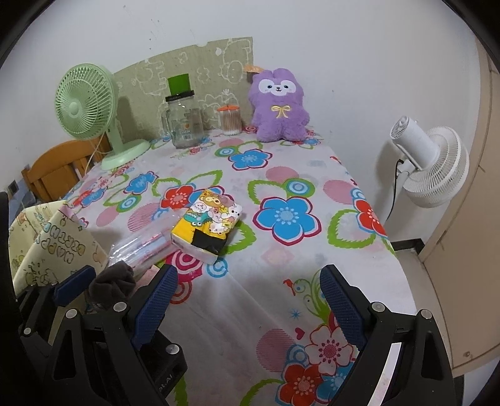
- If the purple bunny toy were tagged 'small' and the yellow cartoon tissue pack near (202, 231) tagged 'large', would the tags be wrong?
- yes
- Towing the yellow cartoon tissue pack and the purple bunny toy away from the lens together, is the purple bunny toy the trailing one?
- no
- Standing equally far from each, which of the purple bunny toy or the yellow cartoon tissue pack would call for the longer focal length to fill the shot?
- the yellow cartoon tissue pack
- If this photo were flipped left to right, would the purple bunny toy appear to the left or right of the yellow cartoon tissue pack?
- left
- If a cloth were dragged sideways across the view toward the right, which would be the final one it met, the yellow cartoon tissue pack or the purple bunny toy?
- the purple bunny toy
